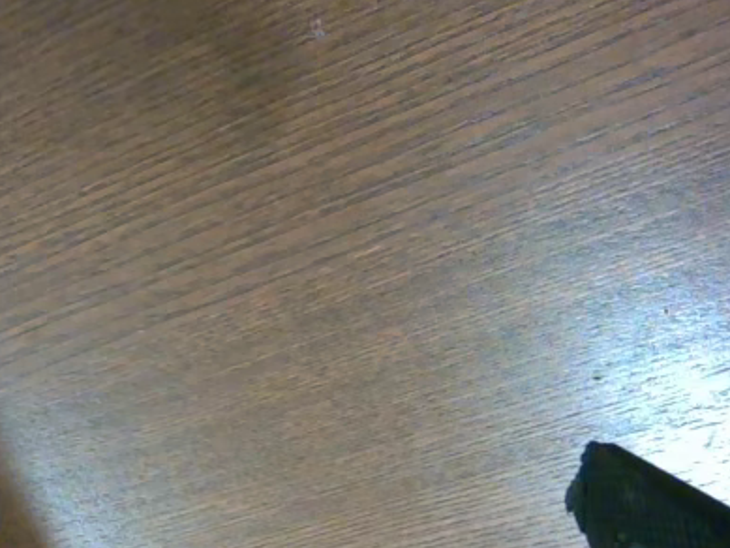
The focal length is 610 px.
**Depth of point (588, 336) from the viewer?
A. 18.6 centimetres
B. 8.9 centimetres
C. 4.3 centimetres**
A. 18.6 centimetres

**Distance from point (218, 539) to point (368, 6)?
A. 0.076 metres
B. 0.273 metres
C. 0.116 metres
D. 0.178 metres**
D. 0.178 metres

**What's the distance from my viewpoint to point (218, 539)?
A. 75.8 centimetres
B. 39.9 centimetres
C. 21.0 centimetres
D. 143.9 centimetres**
C. 21.0 centimetres

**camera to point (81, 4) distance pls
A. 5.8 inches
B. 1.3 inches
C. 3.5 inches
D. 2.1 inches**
A. 5.8 inches

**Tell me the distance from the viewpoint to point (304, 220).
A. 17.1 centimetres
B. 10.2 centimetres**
A. 17.1 centimetres

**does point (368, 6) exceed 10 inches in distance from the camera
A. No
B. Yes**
A. No

